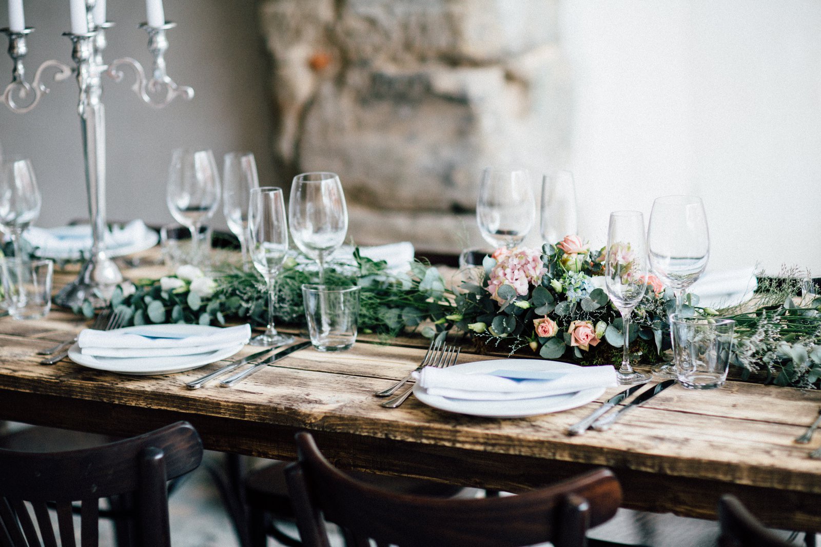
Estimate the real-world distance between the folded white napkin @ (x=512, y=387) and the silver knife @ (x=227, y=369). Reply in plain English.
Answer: Straight-line distance, the folded white napkin @ (x=512, y=387) to the silver knife @ (x=227, y=369): 43cm.
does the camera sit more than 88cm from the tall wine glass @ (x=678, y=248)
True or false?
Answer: True
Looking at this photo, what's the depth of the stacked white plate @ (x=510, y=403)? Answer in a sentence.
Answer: The estimated depth of the stacked white plate @ (x=510, y=403) from the camera is 147cm.
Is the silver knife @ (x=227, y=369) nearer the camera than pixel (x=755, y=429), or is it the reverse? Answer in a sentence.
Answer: The nearer to the camera, of the silver knife @ (x=227, y=369) and pixel (x=755, y=429), is pixel (x=755, y=429).
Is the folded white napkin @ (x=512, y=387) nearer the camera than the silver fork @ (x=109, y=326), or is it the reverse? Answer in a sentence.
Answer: In the depth comparison of the folded white napkin @ (x=512, y=387) and the silver fork @ (x=109, y=326), the closer one is the folded white napkin.
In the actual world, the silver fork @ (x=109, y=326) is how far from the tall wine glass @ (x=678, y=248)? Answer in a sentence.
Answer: The segment joining the silver fork @ (x=109, y=326) and the tall wine glass @ (x=678, y=248) has a length of 92cm.
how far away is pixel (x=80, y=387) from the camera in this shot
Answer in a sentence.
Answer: From where the picture was taken, pixel (x=80, y=387) is about 164cm away.
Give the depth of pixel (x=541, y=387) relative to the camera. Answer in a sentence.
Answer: The depth of pixel (x=541, y=387) is 148cm.
